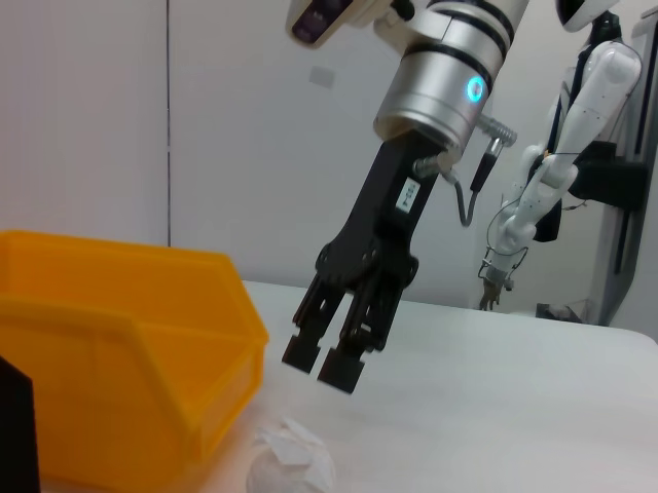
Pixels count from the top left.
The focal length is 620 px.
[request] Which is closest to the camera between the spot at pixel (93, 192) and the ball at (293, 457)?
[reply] The ball at (293, 457) is closer to the camera.
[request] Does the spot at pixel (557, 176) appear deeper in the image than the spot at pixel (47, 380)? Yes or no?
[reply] Yes
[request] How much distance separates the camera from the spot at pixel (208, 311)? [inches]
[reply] It's 18.3 inches away.
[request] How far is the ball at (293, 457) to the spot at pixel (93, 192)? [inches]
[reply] It comes to 17.0 inches.
